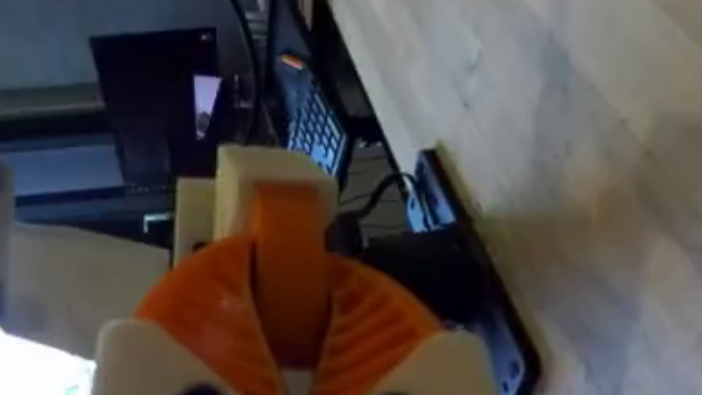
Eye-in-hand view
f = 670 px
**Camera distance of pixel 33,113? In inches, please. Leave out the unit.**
125.0

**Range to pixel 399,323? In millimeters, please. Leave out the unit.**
166

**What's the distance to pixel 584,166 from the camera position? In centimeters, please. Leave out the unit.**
32.4

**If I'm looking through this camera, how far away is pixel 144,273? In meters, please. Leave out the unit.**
0.295

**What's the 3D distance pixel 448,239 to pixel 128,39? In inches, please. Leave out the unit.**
64.2

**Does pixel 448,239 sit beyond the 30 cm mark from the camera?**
yep

